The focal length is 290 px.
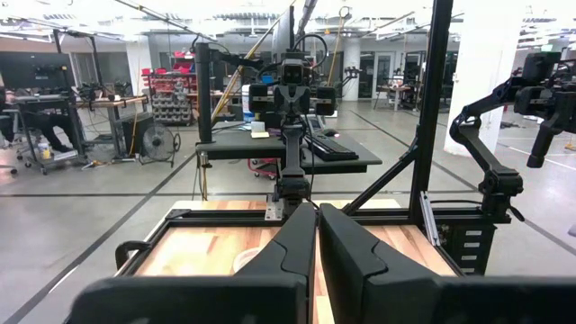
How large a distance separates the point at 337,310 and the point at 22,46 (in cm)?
611.1

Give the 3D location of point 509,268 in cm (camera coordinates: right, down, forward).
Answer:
(142.7, 67.7, 187.6)

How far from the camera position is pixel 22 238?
2.16 metres

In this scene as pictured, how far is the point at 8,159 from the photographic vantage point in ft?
11.41

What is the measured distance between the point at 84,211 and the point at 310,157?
7.594 ft

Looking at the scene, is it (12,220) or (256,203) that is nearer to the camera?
(256,203)

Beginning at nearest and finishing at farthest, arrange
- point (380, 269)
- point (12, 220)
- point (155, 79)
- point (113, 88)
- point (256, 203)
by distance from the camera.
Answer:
point (380, 269) → point (256, 203) → point (12, 220) → point (113, 88) → point (155, 79)

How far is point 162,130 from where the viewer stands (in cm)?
369.7

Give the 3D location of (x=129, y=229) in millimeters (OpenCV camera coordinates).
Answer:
(-1263, 511, 2265)

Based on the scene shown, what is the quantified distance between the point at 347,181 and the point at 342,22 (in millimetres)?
2716

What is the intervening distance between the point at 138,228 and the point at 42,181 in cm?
172.3

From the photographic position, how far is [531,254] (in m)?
2.01

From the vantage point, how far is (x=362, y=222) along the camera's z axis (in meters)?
0.84

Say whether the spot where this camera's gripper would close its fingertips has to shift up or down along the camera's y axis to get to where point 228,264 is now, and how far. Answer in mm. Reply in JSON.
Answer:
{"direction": "down", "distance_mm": 212}

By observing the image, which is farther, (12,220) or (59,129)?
(59,129)

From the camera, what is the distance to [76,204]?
8.665 ft

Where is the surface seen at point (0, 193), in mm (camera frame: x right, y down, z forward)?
(-2837, 286, 2825)

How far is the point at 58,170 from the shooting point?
3.40 m

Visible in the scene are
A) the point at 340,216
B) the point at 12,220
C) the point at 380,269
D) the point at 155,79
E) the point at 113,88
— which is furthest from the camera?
the point at 155,79

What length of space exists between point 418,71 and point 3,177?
5.72 metres

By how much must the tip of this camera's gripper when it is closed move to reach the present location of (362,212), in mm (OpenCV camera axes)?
(205, 126, 767)

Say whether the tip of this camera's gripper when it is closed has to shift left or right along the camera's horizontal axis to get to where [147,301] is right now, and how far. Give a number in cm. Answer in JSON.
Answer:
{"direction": "left", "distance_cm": 2.8}

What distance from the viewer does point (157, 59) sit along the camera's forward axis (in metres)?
4.83

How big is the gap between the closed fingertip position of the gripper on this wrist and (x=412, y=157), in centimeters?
75.5

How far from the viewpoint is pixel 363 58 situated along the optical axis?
4633 mm

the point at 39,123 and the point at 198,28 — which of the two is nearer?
the point at 39,123

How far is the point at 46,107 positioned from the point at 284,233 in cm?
435.2
